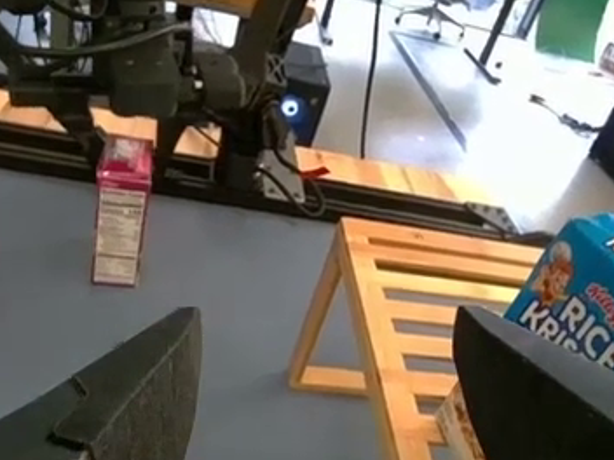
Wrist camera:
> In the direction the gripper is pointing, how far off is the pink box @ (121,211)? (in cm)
About 35.8 cm.
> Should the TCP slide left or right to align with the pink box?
It's left for the pink box.
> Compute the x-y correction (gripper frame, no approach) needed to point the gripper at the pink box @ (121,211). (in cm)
It's 15.1 cm left and 9.0 cm down.
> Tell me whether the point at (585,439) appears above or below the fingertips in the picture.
In the picture, the point at (585,439) is below the fingertips.
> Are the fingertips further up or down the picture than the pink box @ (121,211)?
The fingertips are further down in the picture.
